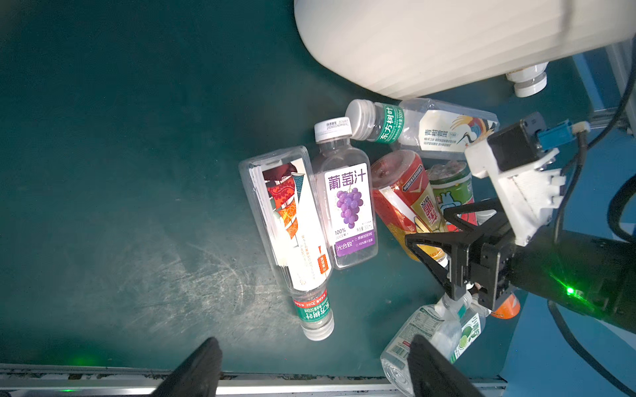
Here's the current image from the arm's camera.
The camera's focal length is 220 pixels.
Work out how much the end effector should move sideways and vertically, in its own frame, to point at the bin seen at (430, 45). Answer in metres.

0.090 metres to the right, 0.117 metres up

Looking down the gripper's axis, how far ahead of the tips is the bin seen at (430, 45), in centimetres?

14.6 centimetres

